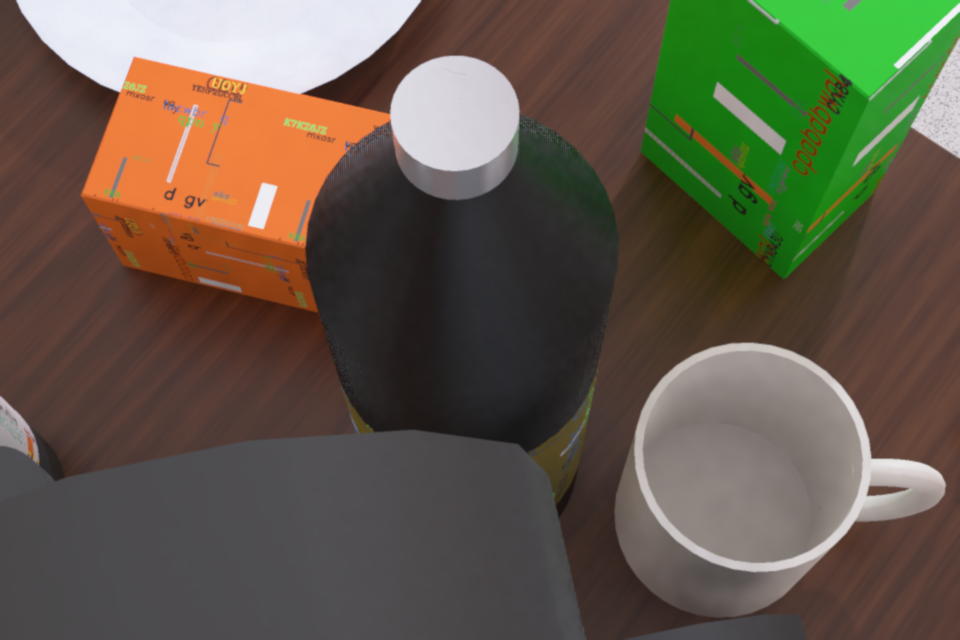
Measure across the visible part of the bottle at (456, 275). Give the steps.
Real span ≈ 8.6 cm
Edge pixels: (305, 245), (609, 306)
Apparent span = √((609 - 305)² + (306 - 245)²) = 310 px
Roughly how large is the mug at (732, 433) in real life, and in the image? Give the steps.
Real span ≈ 8.5 cm
Edge pixels: (688, 359), (812, 565)
Apparent span = √((812 - 688)² + (565 - 359)²) = 240 px
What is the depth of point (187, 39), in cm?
71.6
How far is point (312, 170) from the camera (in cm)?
61.4
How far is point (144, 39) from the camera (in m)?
0.71
